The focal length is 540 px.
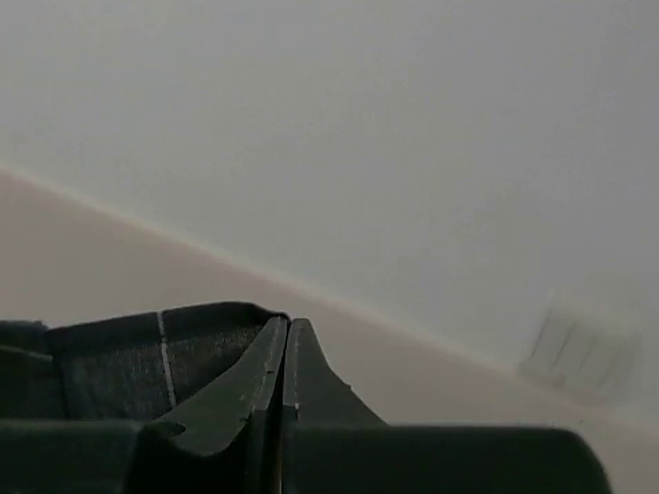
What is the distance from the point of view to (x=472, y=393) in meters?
0.529

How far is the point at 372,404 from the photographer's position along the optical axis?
55.4 cm

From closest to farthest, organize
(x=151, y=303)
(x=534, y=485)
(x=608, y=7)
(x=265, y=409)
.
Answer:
(x=534, y=485), (x=265, y=409), (x=608, y=7), (x=151, y=303)

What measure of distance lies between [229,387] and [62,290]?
0.688 m

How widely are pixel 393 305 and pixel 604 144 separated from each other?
0.257 meters

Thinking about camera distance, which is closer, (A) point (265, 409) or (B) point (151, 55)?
(A) point (265, 409)

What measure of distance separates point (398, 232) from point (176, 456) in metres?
0.546

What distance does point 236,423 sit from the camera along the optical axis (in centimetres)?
7.8

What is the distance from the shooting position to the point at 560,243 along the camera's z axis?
1.760ft

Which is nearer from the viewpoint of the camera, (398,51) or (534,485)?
(534,485)

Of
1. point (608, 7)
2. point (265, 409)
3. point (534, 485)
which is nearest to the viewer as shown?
point (534, 485)

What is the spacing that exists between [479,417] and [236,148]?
39.4 cm

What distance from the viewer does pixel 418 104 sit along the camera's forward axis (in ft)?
1.853

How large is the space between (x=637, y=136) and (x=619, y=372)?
8.86 inches

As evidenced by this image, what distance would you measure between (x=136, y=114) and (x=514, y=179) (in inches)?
17.87

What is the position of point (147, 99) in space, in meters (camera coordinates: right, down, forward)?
(-0.226, -0.183, 0.663)

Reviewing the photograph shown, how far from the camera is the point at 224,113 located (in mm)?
632

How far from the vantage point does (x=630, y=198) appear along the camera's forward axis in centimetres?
51.6

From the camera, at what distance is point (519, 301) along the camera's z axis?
0.550 metres

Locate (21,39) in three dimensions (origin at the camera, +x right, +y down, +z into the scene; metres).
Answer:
(-0.419, -0.283, 0.719)

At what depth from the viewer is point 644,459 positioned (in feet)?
1.595

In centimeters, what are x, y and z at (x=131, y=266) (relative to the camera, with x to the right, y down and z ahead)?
(-24.6, 2.5, 65.8)

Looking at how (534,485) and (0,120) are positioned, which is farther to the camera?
(0,120)
